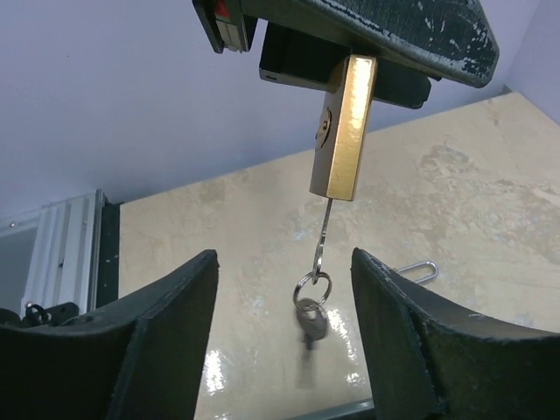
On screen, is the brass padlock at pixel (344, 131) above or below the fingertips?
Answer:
above
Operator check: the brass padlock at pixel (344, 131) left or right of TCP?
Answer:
right
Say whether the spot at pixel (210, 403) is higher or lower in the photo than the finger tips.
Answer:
lower
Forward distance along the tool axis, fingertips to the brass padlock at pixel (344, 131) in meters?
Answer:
0.007
